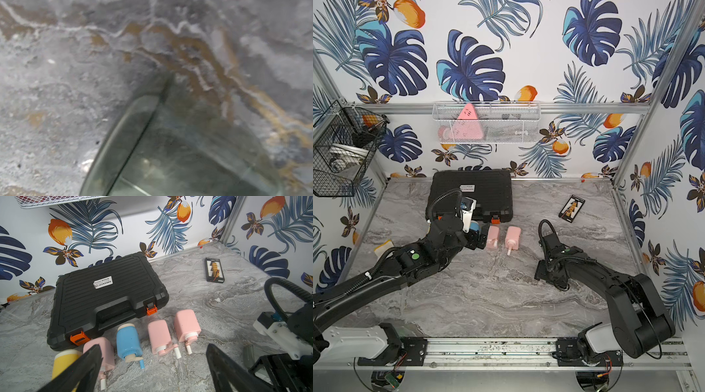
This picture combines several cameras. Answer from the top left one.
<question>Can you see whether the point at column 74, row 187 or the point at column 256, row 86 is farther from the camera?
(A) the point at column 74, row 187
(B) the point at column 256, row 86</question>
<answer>A</answer>
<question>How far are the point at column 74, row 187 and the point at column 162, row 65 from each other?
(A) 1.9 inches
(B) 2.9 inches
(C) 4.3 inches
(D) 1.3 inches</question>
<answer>B</answer>
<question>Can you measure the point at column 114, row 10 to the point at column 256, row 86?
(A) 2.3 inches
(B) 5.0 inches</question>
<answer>A</answer>
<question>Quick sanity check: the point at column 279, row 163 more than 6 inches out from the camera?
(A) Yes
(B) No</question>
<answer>B</answer>
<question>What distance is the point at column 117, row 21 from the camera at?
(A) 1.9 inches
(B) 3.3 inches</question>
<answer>B</answer>
